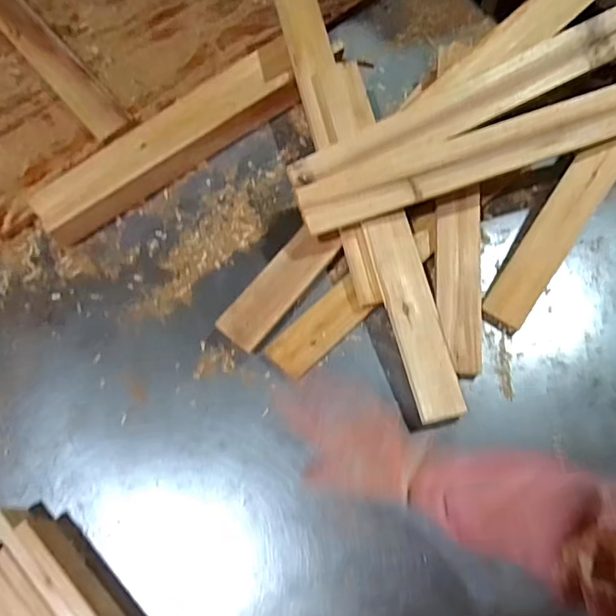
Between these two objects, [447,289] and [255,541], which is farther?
[447,289]

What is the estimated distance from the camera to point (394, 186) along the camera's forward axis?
608mm

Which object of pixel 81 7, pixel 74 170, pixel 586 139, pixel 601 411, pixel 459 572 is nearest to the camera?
pixel 459 572

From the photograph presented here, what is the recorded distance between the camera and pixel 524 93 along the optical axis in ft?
2.121

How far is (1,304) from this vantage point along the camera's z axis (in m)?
0.634

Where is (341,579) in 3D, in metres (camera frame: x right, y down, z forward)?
(0.039, 0.319, 0.500)

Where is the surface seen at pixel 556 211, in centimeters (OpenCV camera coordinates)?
(33.0, -12.3, 62.5)

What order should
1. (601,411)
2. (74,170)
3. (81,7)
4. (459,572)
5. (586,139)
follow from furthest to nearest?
1. (81,7)
2. (74,170)
3. (586,139)
4. (601,411)
5. (459,572)

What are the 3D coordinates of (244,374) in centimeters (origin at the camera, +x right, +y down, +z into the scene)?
(-8.2, 9.1, 60.2)

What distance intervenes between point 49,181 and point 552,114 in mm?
671

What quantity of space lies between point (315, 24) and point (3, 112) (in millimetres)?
465

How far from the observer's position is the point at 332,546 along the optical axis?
515 mm

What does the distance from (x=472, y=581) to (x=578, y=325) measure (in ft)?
1.179

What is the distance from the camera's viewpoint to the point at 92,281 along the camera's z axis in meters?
0.651

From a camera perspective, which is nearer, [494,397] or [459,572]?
[459,572]

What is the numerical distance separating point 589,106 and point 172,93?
584mm

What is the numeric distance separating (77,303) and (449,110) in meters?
0.554

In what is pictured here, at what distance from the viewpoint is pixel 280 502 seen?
1.771ft

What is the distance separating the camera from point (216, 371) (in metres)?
0.605

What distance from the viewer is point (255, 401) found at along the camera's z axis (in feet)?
1.937

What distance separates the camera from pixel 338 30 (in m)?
0.815

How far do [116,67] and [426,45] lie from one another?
1.580 feet

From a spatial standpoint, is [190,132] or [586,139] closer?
[586,139]
